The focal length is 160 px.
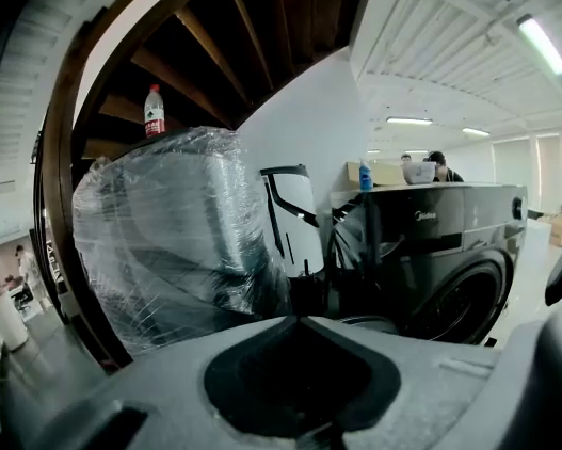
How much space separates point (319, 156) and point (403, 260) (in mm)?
1526

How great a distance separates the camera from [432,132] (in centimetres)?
324.4

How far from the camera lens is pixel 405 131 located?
3486 mm

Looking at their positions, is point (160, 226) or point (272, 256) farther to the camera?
point (272, 256)

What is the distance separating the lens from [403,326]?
0.902 ft

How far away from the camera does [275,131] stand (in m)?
1.524

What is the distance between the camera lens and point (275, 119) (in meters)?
1.495

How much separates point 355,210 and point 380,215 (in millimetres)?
71

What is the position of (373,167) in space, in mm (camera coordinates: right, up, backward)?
(654, 422, -1019)

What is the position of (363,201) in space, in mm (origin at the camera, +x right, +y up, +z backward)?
(148, 46, -270)

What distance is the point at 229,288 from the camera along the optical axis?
36.7cm

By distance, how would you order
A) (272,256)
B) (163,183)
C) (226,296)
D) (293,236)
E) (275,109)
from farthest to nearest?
(275,109) → (293,236) → (272,256) → (226,296) → (163,183)

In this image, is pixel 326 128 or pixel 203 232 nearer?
pixel 203 232

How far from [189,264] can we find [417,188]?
19.08 inches

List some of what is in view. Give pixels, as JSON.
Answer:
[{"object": "water bottle", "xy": [153, 110]}]

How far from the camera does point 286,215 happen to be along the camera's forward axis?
3.708 ft

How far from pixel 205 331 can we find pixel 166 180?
35.7cm

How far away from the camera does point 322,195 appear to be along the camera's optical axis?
5.376ft
